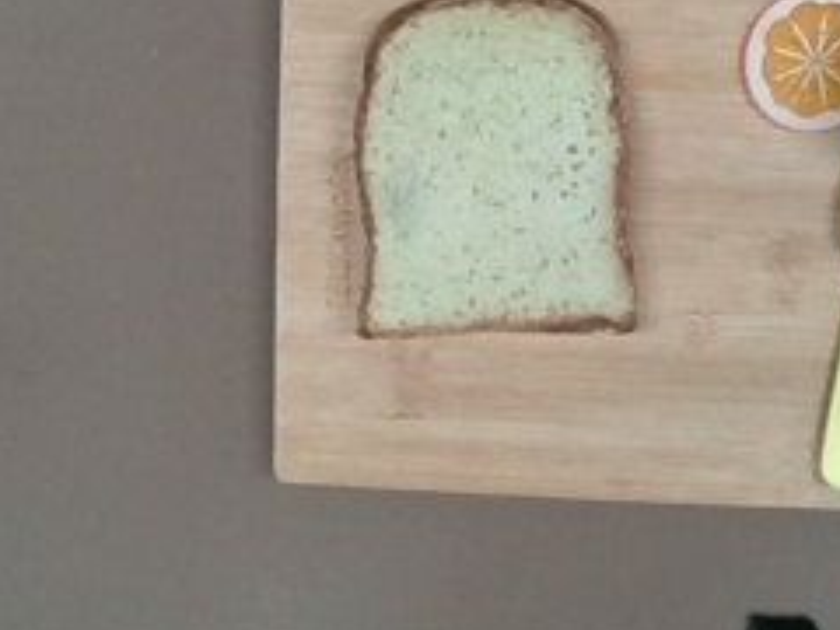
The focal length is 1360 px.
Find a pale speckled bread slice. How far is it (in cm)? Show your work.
Position in the image: (495, 166)
Opposite edges: (354, 165), (623, 156)
Size in pixels = sqrt((623 - 354)**2 + (165 - 156)**2) = 269 px
Actual size ~ 11.1 cm
Distance = focal length * actual size / size in pixels = 1360 * 11.1 / 269 = 56.1 cm
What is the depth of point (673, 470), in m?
0.59
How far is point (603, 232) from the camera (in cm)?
56.5
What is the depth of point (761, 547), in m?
0.61
